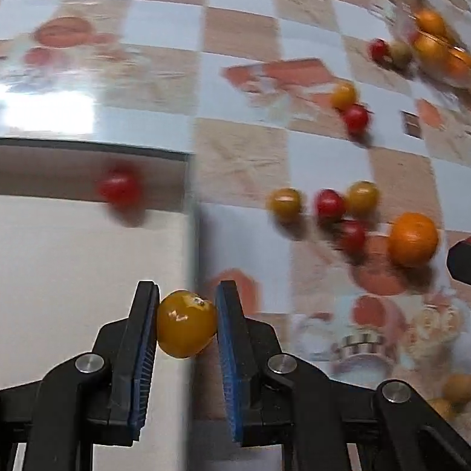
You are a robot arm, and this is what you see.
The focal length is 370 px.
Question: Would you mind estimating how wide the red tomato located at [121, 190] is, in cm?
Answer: 2.4 centimeters

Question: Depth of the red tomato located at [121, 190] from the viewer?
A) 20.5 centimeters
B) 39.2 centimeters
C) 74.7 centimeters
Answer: A

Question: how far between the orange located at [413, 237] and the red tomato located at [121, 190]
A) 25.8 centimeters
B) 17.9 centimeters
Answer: B

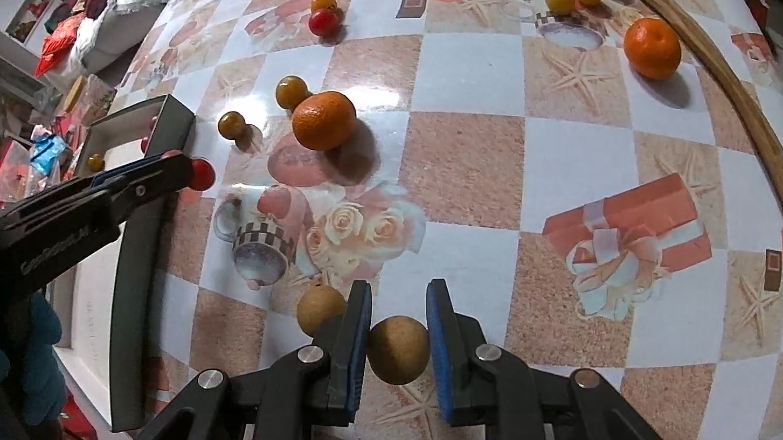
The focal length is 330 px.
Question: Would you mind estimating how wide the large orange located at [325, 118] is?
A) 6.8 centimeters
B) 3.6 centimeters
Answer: B

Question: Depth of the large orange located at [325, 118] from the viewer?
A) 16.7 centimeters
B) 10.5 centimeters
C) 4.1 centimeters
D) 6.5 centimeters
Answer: A

